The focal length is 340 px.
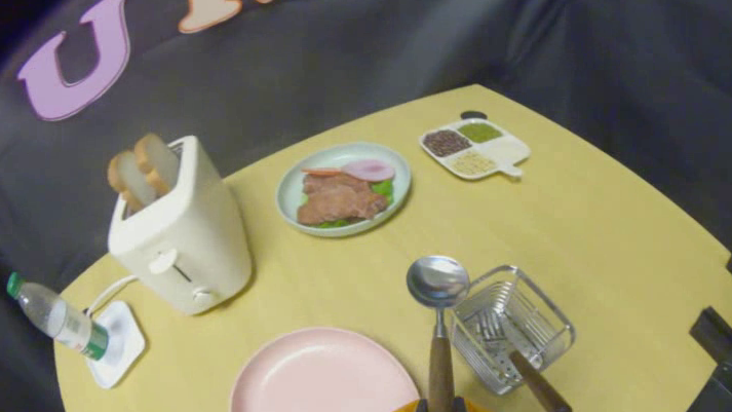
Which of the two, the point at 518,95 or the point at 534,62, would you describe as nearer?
the point at 534,62

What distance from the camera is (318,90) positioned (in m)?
0.717

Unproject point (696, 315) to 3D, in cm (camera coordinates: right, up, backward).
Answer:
(42.2, -13.9, -25.3)

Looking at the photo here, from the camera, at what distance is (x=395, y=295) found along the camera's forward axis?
1.219 feet

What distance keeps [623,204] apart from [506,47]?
632 mm

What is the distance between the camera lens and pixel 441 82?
818mm

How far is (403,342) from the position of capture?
12.75 inches

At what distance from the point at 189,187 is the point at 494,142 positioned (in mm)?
491

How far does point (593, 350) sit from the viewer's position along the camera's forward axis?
0.267 m

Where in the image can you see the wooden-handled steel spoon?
(439, 301)

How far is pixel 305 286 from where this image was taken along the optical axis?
399 mm

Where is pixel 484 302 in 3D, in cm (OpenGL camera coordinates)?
(12.2, -11.4, -32.1)

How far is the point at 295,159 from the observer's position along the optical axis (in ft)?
2.041

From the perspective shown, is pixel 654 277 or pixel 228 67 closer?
pixel 654 277

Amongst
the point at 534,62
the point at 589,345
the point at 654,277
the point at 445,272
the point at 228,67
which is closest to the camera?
the point at 445,272

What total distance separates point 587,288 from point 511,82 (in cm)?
80.0

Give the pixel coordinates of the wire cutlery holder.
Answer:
(547,326)

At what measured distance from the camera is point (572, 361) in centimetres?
26.5

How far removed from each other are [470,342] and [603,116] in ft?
2.466
